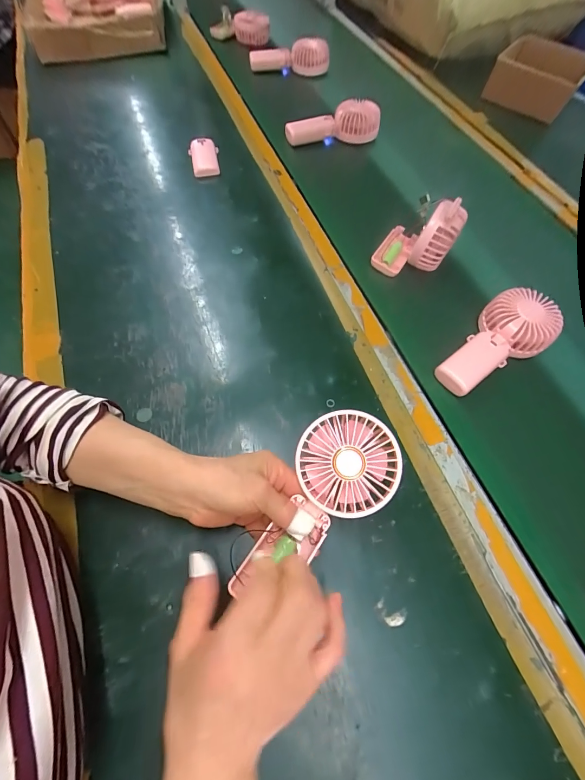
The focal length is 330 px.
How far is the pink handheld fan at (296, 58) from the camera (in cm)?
73.0
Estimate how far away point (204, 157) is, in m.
0.551
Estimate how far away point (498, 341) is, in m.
0.382
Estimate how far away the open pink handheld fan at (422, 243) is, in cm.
46.2
